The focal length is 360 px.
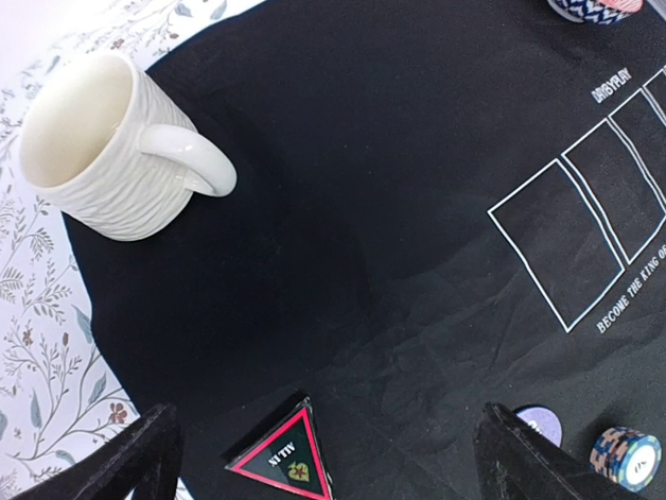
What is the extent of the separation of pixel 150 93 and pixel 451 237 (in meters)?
0.189

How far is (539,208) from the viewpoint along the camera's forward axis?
0.691ft

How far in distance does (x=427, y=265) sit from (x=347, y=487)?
0.142 m

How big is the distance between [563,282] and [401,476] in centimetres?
15.7

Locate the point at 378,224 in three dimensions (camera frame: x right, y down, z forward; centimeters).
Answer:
(2.7, -1.5, 21.3)

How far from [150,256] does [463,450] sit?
0.758ft

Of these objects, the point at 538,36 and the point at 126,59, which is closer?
the point at 126,59

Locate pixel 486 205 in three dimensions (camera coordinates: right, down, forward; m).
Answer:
(0.097, -0.028, 0.213)

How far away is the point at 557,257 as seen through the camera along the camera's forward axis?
20.4 cm

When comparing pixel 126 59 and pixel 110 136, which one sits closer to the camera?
pixel 126 59

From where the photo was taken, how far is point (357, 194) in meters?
0.217

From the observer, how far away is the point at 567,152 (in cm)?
21.7

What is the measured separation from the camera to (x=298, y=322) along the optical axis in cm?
20.4

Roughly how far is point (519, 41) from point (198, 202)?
28.0 cm

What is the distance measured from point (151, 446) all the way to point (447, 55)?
0.287 meters

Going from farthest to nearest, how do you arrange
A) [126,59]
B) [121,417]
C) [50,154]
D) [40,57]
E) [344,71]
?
[40,57]
[344,71]
[121,417]
[50,154]
[126,59]

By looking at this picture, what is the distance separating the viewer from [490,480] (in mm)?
81

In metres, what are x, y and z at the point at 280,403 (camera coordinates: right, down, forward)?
(-0.030, 0.089, 0.195)

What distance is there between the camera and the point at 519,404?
0.617 ft

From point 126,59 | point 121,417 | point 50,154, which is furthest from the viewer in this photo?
point 121,417

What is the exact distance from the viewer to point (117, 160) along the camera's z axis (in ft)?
0.491

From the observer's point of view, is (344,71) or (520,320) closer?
(520,320)

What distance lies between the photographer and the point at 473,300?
202 mm
